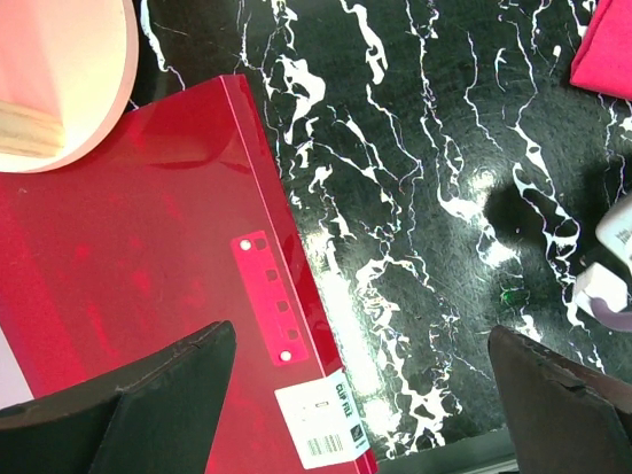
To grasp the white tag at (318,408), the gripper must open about 0.054 m.
